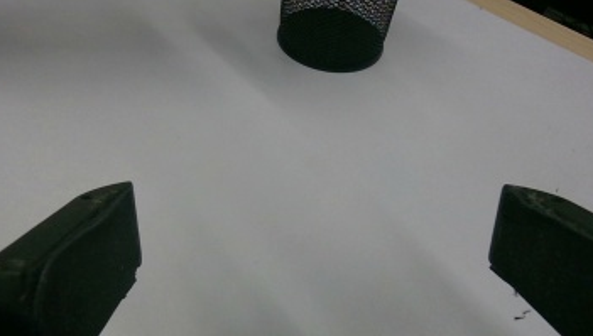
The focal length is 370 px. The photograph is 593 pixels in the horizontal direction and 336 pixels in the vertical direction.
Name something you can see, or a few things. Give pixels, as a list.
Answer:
- mesh cup (340, 16)

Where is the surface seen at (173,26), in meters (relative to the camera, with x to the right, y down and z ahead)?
(-0.096, -0.110, 0.282)

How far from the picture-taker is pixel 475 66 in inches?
11.28

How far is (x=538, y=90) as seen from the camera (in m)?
0.275

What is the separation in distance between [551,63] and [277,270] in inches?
11.15

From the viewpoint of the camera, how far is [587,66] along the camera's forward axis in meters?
0.301

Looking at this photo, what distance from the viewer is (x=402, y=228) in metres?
0.185

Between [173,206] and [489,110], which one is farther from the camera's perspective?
[489,110]

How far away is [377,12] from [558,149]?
0.143m

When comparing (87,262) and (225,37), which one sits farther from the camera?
(225,37)

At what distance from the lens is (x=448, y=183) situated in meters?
0.208

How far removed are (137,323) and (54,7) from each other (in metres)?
0.267

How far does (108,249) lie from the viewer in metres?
0.070

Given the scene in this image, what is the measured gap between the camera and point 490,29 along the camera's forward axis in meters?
0.326

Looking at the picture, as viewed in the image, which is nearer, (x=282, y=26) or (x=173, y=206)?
(x=173, y=206)

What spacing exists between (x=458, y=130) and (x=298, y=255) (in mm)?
138

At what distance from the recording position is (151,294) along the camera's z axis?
5.95 inches

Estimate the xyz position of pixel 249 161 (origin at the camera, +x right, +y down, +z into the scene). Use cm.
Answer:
(-2.7, -0.4, 20.3)
